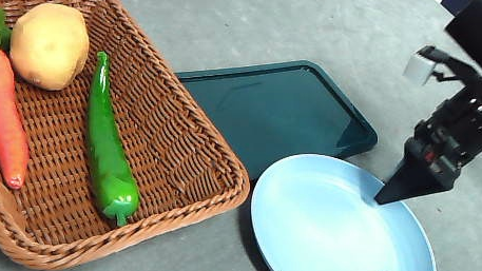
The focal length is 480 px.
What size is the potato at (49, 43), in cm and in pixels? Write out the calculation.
Actual size ≈ 8.0 cm
Edge pixels: (45, 88), (53, 3)
Apparent size = √((53 - 45)² + (88 - 3)²) = 85 px
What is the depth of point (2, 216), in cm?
29.8
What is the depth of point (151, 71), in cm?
45.3
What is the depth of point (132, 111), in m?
0.466
